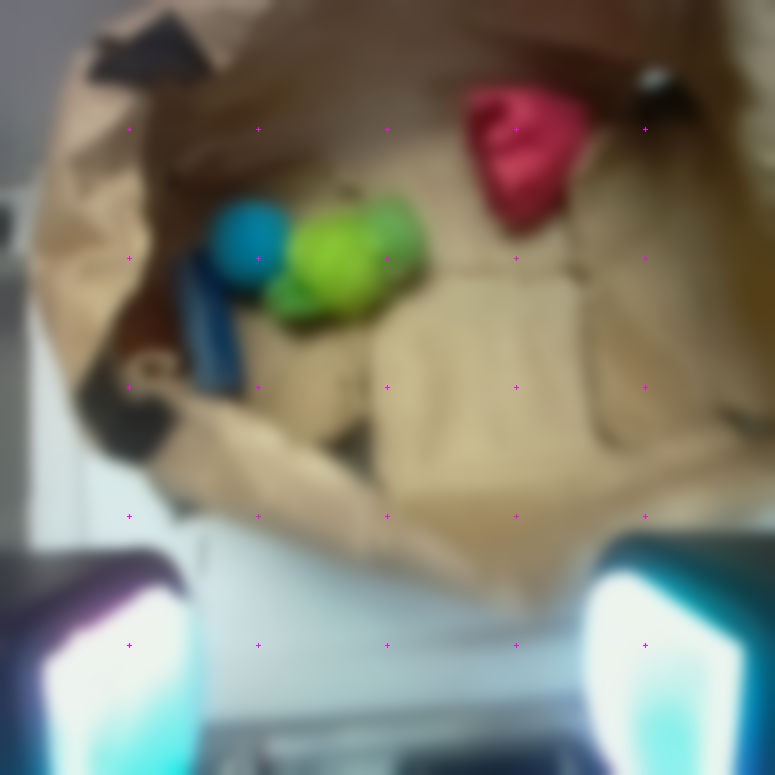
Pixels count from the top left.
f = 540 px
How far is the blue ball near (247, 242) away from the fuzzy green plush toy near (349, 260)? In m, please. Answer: About 0.045 m.
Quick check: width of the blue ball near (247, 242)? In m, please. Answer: About 0.034 m.
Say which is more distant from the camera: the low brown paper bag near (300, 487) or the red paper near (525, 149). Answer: The red paper.
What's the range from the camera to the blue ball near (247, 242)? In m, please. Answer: About 0.226 m.
